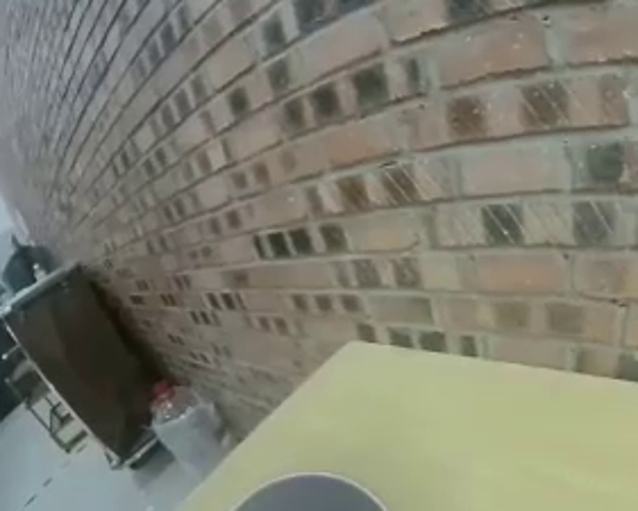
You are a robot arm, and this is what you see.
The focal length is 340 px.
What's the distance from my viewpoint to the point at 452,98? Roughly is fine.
about 35 cm

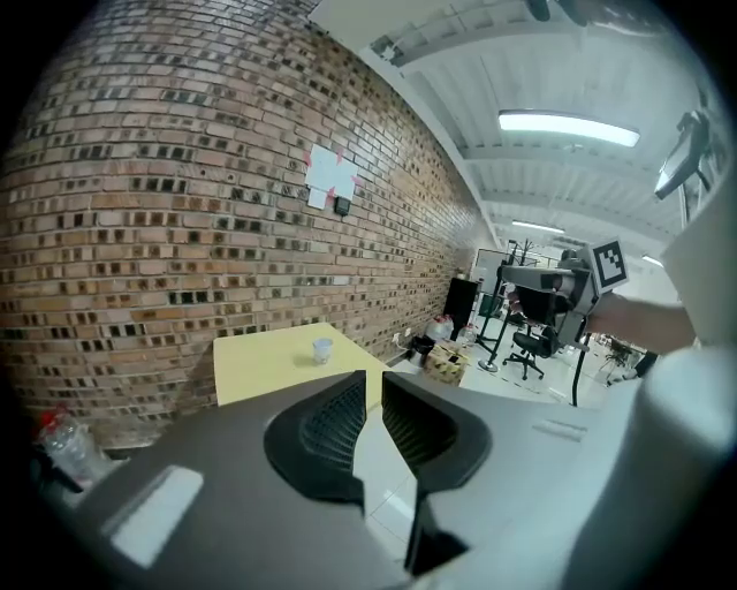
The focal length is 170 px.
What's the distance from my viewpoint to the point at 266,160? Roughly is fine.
about 57 cm

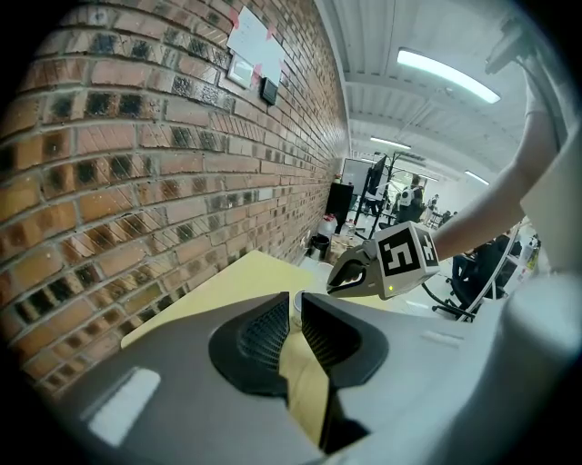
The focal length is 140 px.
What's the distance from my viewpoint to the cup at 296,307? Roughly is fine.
about 29 cm

